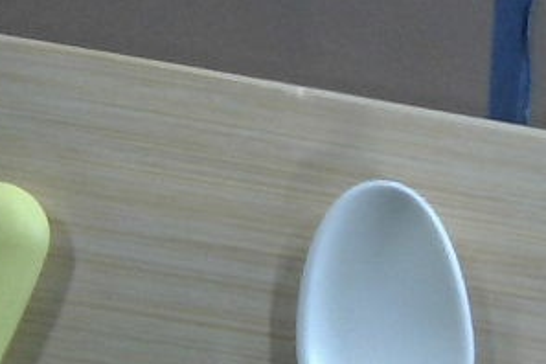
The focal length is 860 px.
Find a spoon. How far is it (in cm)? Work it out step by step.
Position in the image: (385, 322)
Endpoints: (298, 352), (473, 352)
Apparent span = 473 − 298 = 175 px
Physical span ≈ 3.4 cm
Distance = focal length × physical span ÷ apparent span = 860 × 3.4 ÷ 175 = 16.7 cm
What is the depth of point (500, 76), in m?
0.195
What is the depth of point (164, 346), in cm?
17.1
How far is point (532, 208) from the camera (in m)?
0.178
